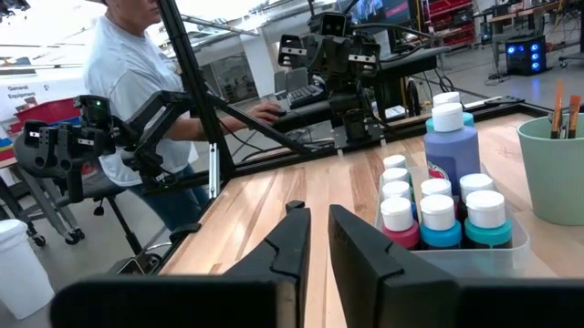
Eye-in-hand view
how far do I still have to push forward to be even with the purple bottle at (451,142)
Approximately 17.9 centimetres
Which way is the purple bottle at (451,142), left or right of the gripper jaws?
Right
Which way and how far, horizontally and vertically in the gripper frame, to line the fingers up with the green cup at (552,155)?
Right by 25.5 centimetres / down by 4.0 centimetres
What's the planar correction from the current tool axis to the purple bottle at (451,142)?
Right by 14.3 centimetres / down by 2.4 centimetres
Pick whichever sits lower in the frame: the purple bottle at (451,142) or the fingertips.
The fingertips
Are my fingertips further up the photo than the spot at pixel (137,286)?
Yes
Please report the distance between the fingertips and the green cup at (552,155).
Approximately 32.0 centimetres
